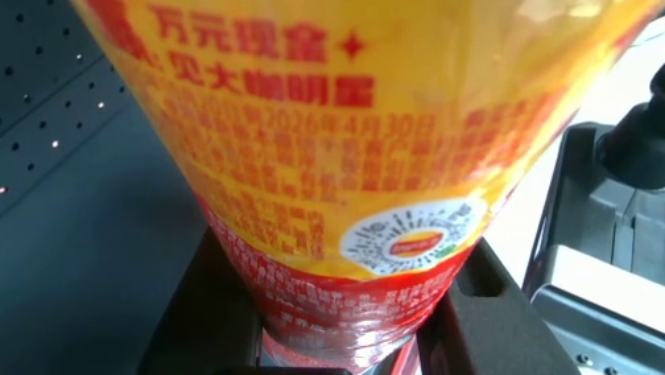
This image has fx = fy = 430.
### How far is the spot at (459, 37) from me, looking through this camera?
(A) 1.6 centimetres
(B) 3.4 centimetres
B

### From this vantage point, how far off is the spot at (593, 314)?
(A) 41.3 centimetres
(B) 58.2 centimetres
A

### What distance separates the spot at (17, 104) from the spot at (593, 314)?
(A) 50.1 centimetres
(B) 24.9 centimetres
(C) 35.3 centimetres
A

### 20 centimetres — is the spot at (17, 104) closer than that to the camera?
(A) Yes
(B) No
B

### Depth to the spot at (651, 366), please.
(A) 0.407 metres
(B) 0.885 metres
A

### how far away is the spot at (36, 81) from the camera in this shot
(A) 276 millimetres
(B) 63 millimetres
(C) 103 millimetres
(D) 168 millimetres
A

